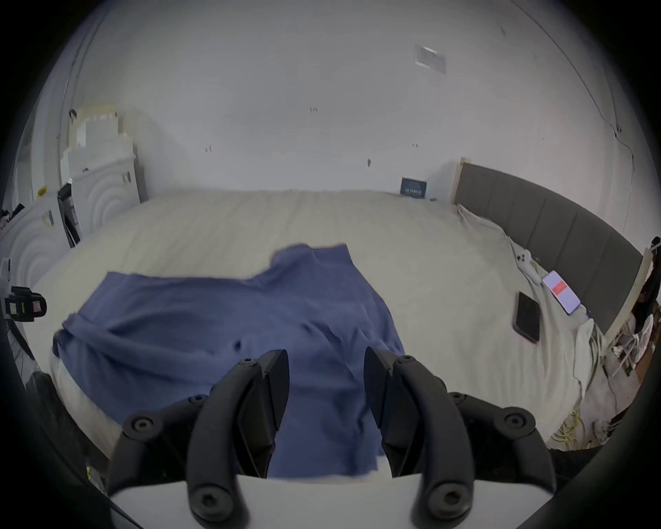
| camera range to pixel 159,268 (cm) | 33 |
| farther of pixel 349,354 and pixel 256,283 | pixel 256,283 |
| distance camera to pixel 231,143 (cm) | 91 |
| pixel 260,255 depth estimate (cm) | 41 |
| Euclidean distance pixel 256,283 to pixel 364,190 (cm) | 93 |
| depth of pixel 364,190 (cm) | 107 |
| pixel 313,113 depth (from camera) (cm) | 86 |
